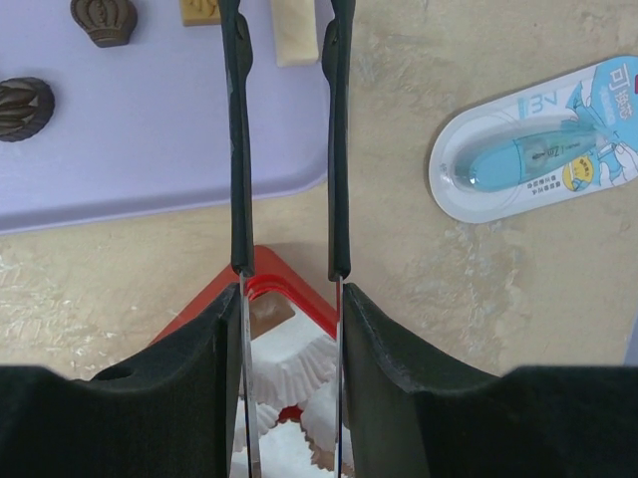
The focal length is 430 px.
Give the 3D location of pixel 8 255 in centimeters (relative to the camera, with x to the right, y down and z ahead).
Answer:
(-16.5, 0.9, 22.0)

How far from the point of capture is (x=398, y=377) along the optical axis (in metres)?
0.069

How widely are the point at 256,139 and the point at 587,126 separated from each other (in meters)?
0.200

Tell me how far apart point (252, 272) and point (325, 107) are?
0.130 metres

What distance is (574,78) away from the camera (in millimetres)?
270

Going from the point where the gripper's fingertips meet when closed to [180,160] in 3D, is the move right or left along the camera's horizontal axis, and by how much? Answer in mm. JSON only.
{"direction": "left", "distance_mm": 64}

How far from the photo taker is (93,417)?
0.041 m

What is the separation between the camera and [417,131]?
25.8cm

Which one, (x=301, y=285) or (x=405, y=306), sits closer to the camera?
(x=301, y=285)

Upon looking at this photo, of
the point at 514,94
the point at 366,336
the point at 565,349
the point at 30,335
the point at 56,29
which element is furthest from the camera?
the point at 565,349

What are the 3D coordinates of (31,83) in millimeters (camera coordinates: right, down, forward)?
(-133, -72, 192)

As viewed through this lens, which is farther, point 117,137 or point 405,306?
point 405,306

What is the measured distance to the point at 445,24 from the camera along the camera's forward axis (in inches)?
9.73

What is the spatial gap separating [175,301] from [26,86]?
13.1cm

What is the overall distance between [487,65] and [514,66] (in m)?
0.018

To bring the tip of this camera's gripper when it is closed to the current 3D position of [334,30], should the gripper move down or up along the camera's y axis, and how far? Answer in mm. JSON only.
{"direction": "up", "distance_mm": 89}

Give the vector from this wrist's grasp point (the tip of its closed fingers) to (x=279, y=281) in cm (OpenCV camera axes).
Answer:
(-0.9, 0.2, 5.1)

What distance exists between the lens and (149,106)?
0.712 ft

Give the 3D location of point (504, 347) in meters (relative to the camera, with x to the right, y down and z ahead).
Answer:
(0.131, 0.077, 0.310)

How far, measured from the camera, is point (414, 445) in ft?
0.185

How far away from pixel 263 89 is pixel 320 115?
0.110 feet

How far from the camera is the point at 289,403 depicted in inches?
10.04

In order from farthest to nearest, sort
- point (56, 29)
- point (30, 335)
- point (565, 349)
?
point (565, 349) → point (30, 335) → point (56, 29)

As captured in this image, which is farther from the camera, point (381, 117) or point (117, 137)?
point (381, 117)

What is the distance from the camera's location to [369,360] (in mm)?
84

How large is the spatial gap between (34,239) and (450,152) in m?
0.238

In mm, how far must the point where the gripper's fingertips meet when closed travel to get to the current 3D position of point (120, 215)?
118
